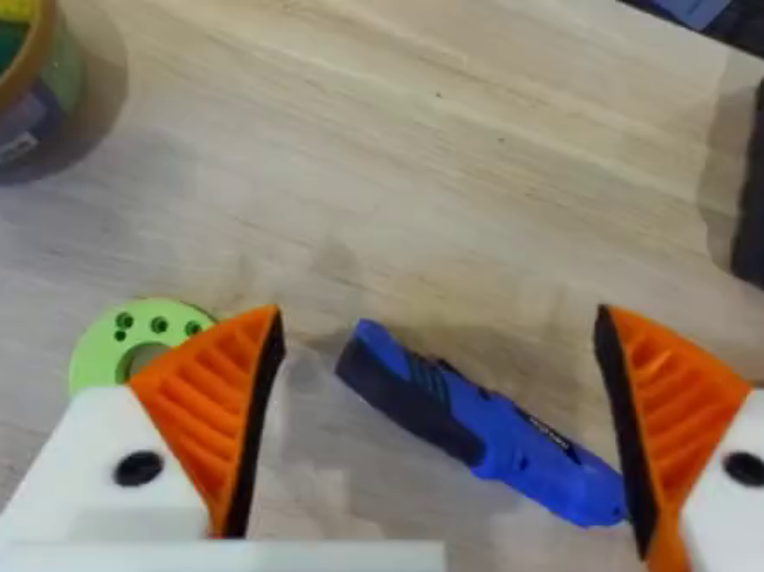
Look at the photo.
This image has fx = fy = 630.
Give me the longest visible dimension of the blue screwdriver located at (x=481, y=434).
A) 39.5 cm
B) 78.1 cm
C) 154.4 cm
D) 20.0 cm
D
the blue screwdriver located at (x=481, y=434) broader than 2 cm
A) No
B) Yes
B
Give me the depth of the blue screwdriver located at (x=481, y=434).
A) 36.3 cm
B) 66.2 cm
A
